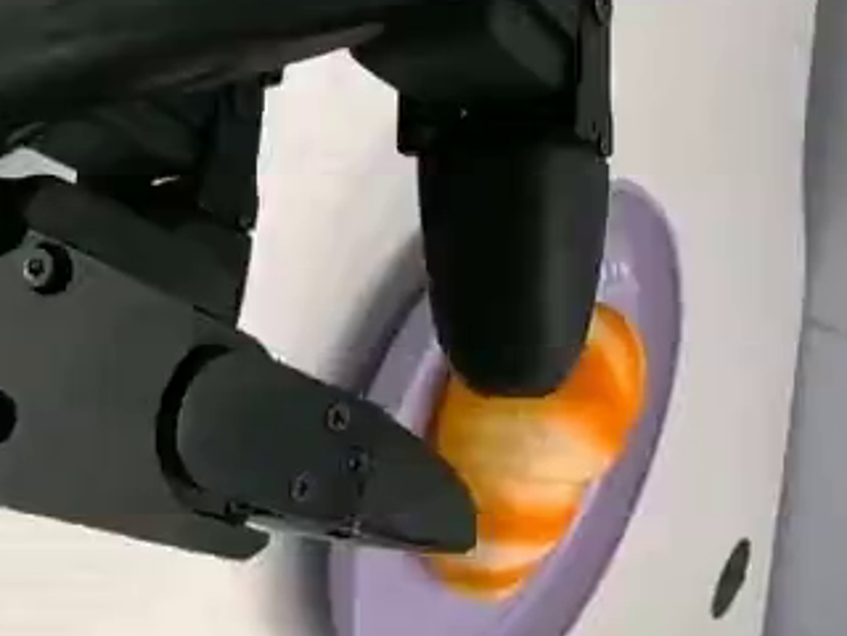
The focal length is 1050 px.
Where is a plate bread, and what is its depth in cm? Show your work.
Pixel: (596, 393)
Opposite edges: (443, 386), (589, 486)
Span in the image = √((589 - 443)² + (486 - 386)²) = 177 px
True span ≈ 6.0 cm
Distance = focal length · true span / span in the image = 1050 · 6.0 / 177 = 35.6 cm
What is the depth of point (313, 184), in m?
0.268
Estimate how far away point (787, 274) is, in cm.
62.0
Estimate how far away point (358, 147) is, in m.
0.279
